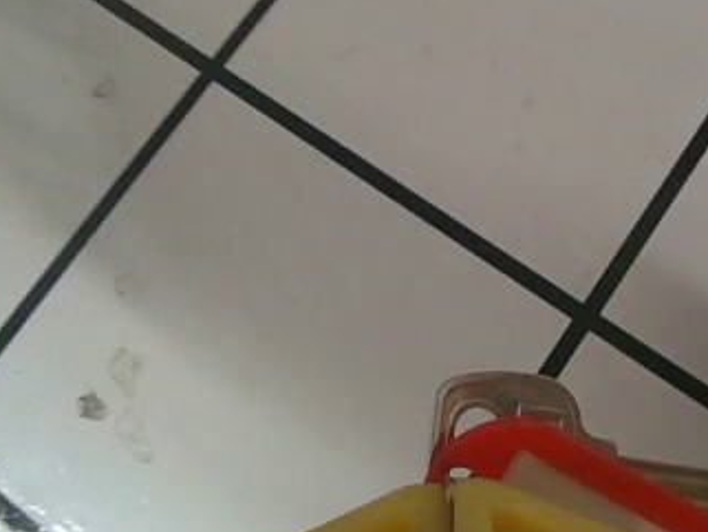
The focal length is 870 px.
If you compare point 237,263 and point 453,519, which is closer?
point 453,519

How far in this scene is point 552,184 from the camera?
0.18 metres

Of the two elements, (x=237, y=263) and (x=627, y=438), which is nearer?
(x=627, y=438)

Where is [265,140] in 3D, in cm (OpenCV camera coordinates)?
(-1.9, -2.8, 19.4)

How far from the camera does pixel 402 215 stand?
0.608 feet

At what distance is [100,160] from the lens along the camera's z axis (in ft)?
0.65

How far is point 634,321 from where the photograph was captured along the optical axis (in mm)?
173

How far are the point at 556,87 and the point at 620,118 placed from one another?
1.5cm

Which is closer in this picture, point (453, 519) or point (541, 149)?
point (453, 519)

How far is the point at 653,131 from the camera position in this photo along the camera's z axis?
0.590 feet

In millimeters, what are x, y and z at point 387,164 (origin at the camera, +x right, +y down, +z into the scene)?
(7, -22, 188)

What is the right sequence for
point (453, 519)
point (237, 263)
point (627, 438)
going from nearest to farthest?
point (453, 519), point (627, 438), point (237, 263)

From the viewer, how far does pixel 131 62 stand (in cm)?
20.3

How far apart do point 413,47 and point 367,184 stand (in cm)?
3.3

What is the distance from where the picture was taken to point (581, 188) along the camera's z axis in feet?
0.59

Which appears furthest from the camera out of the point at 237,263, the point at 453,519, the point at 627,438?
the point at 237,263

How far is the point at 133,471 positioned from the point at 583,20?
0.444ft

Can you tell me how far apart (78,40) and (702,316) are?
0.501ft

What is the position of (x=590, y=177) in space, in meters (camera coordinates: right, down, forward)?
(0.050, -0.019, 0.180)

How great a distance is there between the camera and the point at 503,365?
0.577 ft

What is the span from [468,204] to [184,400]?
0.235 feet

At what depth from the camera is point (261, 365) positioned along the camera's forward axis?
0.604ft

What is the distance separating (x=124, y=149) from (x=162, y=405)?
0.189 feet
